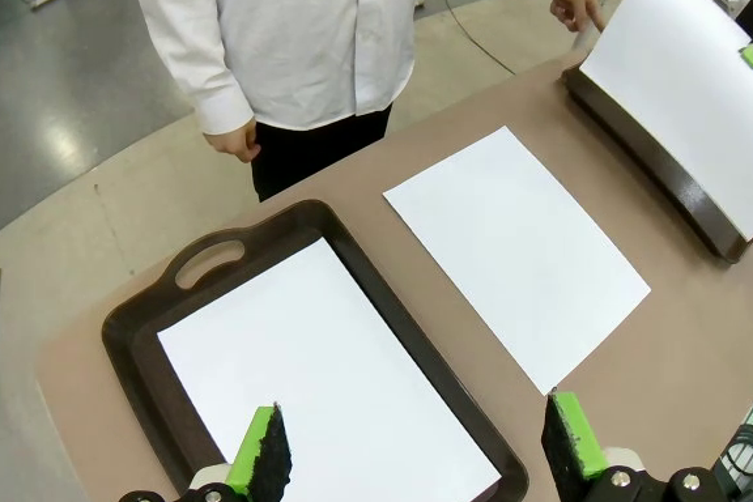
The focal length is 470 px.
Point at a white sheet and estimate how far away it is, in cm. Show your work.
Location: (528, 258)
Edges: (449, 158), (598, 344)
Apparent span = √((598 − 449)² + (344 − 158)²) = 238 px
Real span ≈ 29.3 cm
Depth = focal length × real span / apparent span = 470 × 29.3 / 238 = 57.9 cm
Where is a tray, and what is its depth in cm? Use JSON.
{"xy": [174, 428], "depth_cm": 42.5}
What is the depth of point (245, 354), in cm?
46.2
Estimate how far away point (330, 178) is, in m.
0.560
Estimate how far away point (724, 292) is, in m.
0.556
